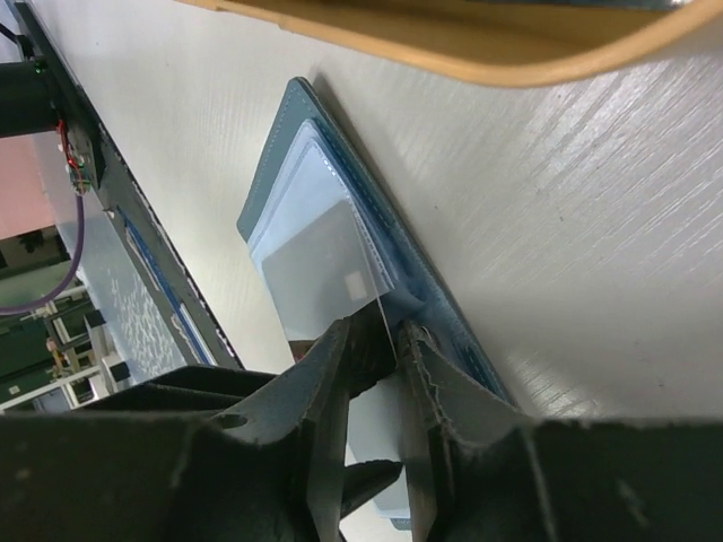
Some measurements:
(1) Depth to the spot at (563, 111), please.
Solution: It's roughly 9.8 centimeters from the lens.
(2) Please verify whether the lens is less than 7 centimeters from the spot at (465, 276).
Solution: No
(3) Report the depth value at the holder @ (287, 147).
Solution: Depth: 17.5 centimeters.
